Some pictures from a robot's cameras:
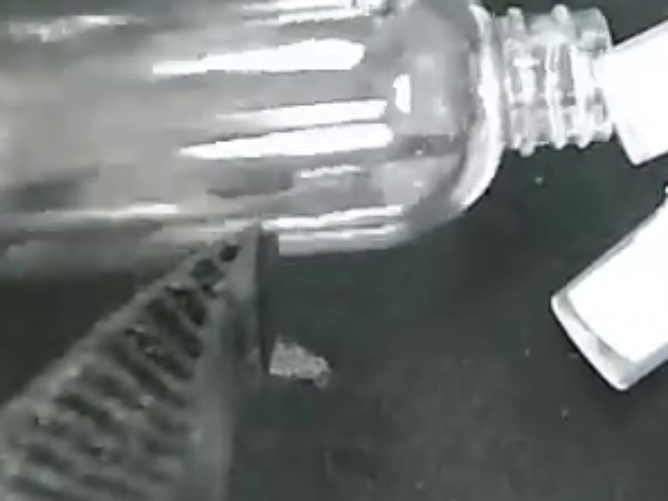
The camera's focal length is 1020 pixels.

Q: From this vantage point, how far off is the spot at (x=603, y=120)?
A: The distance from the camera to the spot at (x=603, y=120) is 5.7 in.
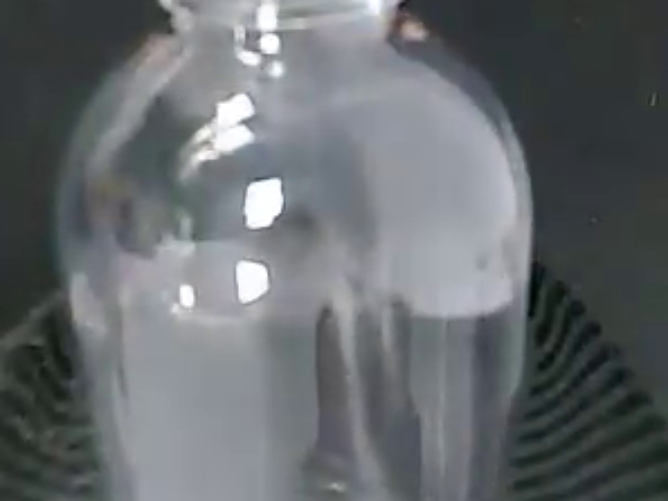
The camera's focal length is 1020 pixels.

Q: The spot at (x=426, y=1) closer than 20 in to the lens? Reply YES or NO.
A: YES.
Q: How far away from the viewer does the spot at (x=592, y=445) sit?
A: The spot at (x=592, y=445) lies at roughly 3.8 in from the camera.
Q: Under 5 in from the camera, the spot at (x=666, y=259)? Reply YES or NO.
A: NO.
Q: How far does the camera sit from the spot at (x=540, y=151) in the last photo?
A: The distance from the camera to the spot at (x=540, y=151) in the last photo is 9.6 in.
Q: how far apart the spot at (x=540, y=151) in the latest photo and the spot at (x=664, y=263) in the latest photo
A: A string stretched from the spot at (x=540, y=151) in the latest photo to the spot at (x=664, y=263) in the latest photo would measure 1.9 in.
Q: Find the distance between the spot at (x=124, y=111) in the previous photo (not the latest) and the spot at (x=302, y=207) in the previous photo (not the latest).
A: The estimated distance from the spot at (x=302, y=207) in the previous photo (not the latest) to the spot at (x=124, y=111) in the previous photo (not the latest) is 1.1 in.
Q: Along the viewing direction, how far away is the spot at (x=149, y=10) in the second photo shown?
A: The distance from the camera to the spot at (x=149, y=10) in the second photo shown is 8.1 in.
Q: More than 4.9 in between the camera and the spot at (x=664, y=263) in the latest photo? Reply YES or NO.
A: YES.
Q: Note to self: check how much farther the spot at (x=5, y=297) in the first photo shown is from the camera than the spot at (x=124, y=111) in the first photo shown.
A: From the camera, the spot at (x=5, y=297) in the first photo shown is more distant than the spot at (x=124, y=111) in the first photo shown by 1.5 in.
